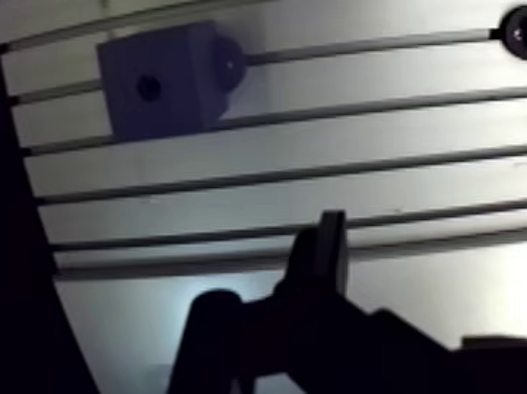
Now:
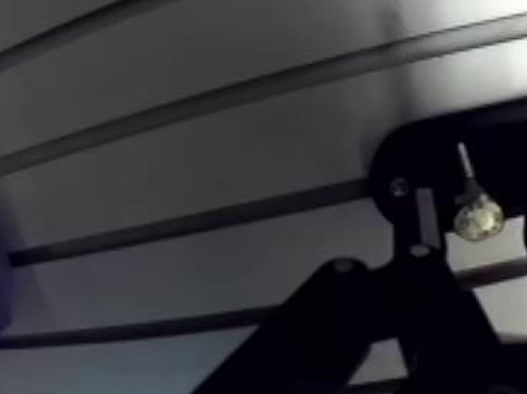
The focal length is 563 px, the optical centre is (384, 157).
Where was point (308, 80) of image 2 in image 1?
out of view
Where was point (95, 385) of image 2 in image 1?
[285, 157]
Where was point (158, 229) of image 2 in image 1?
[368, 47]
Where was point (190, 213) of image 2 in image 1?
[397, 37]
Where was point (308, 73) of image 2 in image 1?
out of view
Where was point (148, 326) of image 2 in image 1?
[341, 110]
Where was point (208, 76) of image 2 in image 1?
out of view
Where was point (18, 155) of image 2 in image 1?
out of view
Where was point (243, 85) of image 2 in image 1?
out of view
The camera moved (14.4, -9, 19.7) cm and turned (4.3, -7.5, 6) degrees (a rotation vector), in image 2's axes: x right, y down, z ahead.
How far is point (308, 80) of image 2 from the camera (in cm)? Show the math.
Same point in image 1: out of view, so can't triangulate
Depth by eye ~ 22.6 cm
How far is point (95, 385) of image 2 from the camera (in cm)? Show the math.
Same point in image 1: (285, 157)
Lens distortion: too large to triangulate
Depth by eye ~ 26.8 cm
